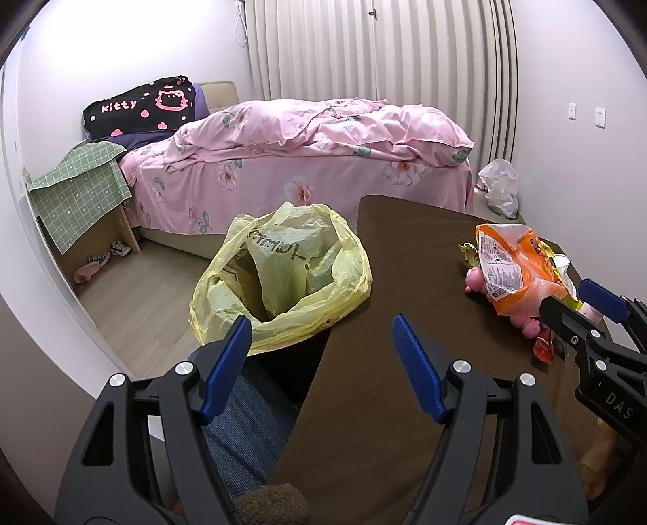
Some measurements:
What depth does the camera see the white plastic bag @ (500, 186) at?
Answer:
1.478 m
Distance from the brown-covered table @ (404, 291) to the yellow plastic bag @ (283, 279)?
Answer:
0.186 m
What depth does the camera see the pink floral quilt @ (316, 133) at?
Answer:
0.667 m
